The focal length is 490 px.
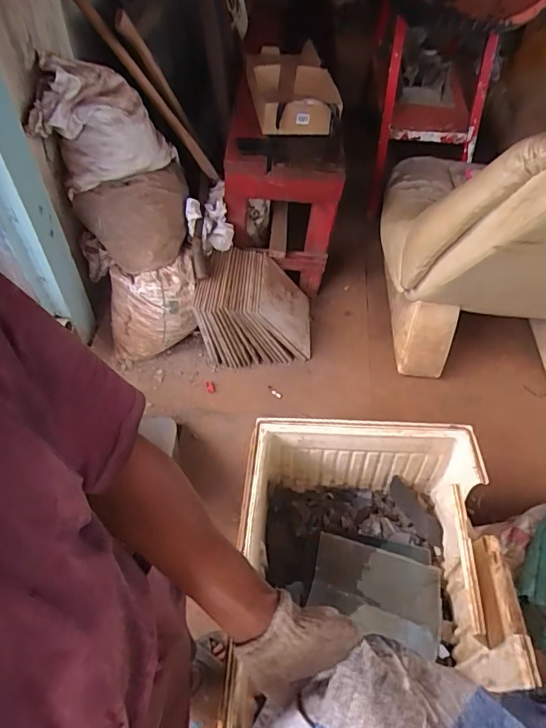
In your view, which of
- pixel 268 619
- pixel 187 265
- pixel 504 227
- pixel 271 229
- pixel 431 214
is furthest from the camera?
pixel 271 229

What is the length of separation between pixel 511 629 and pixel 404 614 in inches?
11.21

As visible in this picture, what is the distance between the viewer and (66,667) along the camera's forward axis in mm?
284

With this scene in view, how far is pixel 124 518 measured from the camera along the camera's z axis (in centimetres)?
44.8

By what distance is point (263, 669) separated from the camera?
0.427 metres

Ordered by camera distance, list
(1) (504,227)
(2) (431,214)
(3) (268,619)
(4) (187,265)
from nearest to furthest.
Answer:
(3) (268,619) < (1) (504,227) < (2) (431,214) < (4) (187,265)

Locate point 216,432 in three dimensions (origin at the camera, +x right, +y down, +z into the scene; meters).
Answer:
(-0.179, 0.220, 1.561)

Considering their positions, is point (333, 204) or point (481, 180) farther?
point (333, 204)

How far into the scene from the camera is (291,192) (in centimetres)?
155.4

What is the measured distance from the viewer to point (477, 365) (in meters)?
1.714

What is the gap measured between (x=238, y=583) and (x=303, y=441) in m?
0.731

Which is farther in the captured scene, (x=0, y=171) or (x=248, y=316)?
(x=248, y=316)

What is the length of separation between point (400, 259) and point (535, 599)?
1012 millimetres

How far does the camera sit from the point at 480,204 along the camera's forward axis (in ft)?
3.829

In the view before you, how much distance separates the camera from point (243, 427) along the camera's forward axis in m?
1.563

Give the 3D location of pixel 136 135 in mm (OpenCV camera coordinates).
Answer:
(-389, -654, 1403)

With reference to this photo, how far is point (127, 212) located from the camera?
1479 mm

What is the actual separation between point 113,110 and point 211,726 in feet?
5.173

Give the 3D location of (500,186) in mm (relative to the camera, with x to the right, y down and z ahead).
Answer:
(509, -397, 1099)

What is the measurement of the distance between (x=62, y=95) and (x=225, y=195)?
59.7 cm

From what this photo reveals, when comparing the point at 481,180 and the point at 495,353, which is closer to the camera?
the point at 481,180

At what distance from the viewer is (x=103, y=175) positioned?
1427mm

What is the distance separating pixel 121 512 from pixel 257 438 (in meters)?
0.713
